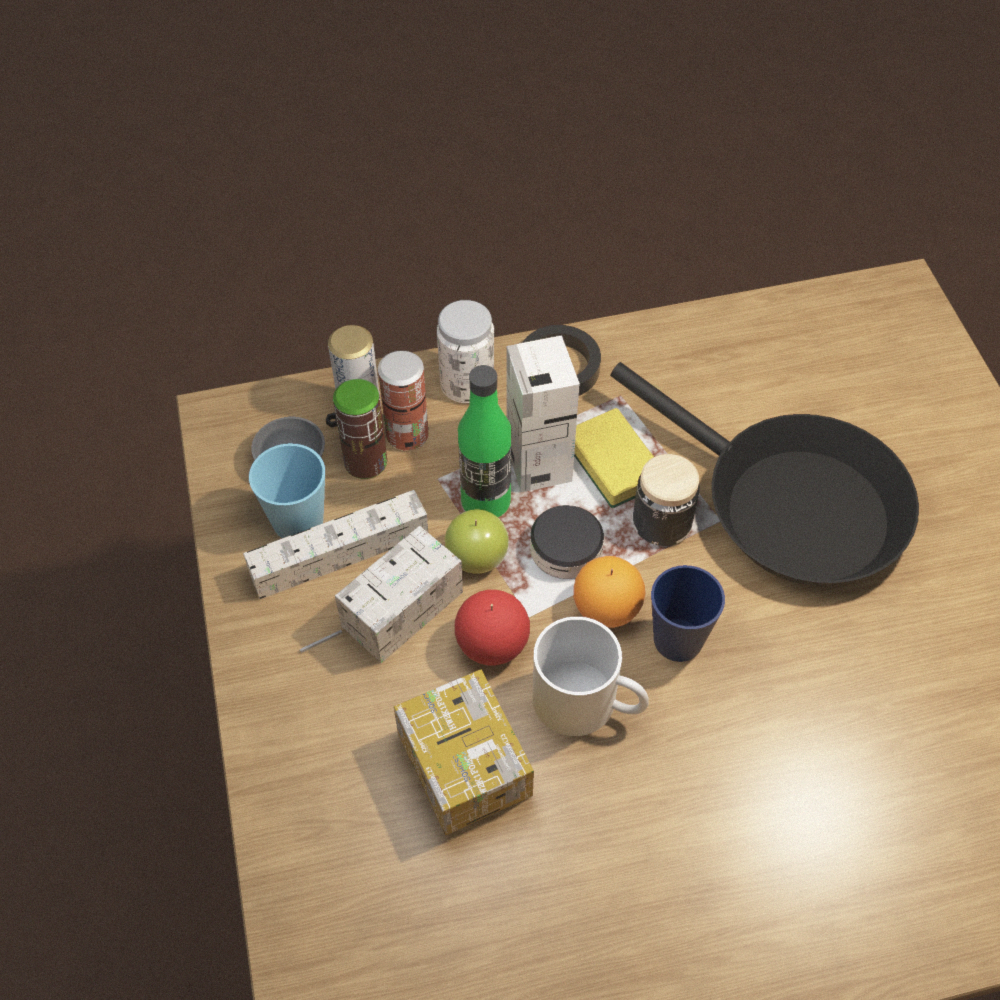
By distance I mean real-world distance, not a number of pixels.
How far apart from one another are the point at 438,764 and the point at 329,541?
1.018 ft

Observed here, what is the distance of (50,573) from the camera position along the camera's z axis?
2511mm

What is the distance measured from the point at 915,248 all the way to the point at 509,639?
1994 mm

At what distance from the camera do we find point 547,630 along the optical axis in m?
1.36

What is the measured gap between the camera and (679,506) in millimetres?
1472

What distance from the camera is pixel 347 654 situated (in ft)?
4.79

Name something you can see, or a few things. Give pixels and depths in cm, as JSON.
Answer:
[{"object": "cup", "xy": [289, 484], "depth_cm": 155.0}]

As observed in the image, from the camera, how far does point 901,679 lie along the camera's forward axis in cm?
143.8

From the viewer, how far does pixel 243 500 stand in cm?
157.7

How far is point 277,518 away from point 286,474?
0.07m

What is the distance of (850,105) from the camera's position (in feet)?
10.77

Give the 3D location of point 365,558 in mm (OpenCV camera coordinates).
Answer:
(-157, 68, 1527)

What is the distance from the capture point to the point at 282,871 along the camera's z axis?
4.328ft

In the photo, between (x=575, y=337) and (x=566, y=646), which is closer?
(x=566, y=646)

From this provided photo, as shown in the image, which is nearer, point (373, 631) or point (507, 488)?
point (373, 631)

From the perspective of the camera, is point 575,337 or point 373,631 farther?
point 575,337

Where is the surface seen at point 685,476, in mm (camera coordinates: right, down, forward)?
(209, -27, 1476)

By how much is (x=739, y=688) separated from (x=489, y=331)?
1.687ft
